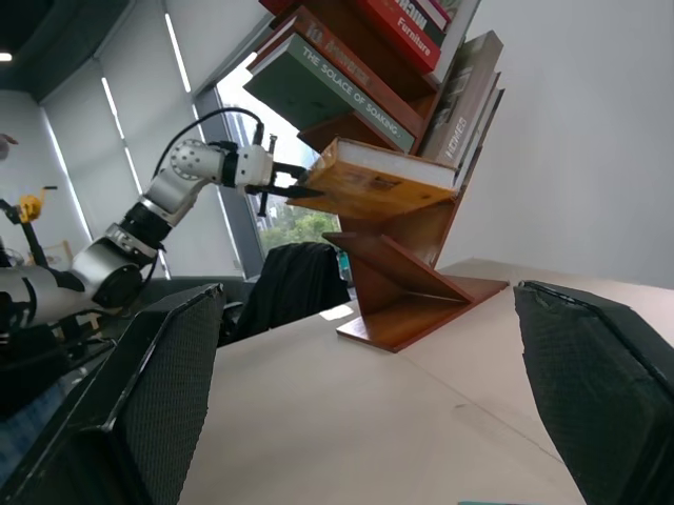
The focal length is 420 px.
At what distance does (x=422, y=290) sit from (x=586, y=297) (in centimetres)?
67.5

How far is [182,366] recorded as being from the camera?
76mm

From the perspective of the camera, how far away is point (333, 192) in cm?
58.4

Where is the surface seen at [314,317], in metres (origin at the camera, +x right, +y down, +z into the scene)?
(-0.035, 0.130, 0.862)

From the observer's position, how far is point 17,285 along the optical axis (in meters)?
0.455

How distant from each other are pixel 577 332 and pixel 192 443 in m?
0.074

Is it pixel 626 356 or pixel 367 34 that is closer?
pixel 626 356

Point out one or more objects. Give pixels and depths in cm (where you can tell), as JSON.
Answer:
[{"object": "reddish-brown stepped wooden bookshelf", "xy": [405, 289]}, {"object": "thick orange-yellow book", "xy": [374, 178], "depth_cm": 52.6}]

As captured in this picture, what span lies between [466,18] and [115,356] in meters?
0.700

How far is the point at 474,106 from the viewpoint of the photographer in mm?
601

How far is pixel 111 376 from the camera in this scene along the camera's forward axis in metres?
0.063

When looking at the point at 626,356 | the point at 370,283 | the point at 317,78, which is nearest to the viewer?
the point at 626,356

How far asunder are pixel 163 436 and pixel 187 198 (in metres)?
0.557

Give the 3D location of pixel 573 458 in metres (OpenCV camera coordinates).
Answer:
(0.045, 0.038, 0.077)

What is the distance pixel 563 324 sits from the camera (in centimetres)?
8.0

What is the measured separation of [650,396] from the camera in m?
0.059

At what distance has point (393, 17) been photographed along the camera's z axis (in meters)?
0.527
